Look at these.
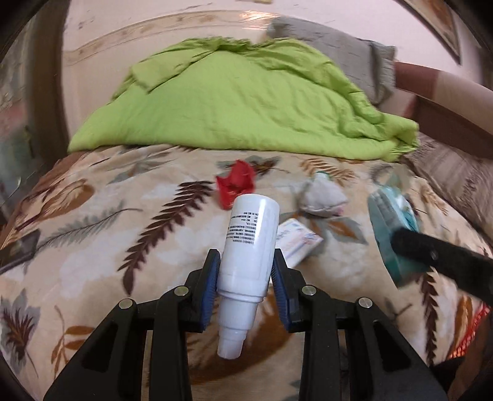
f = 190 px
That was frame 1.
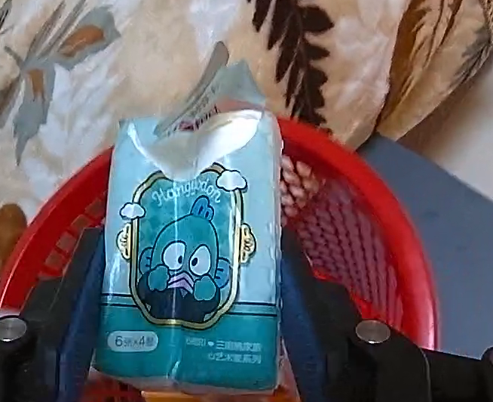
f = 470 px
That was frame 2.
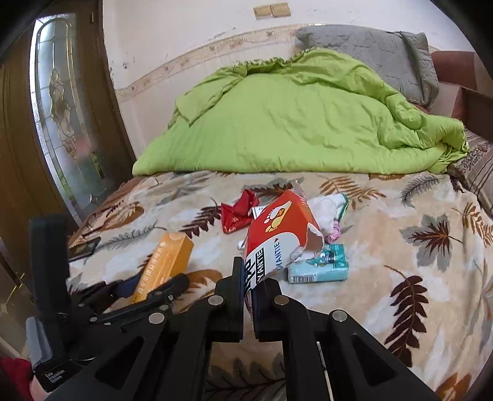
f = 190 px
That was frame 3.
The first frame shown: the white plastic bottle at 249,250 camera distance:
98 mm
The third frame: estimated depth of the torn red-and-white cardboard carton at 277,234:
104 mm
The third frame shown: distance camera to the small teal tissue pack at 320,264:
206 mm
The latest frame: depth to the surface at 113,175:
941 mm
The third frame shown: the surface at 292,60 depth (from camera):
594 mm
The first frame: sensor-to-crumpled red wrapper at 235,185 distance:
291 mm
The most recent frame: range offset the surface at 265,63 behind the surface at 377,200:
303 mm
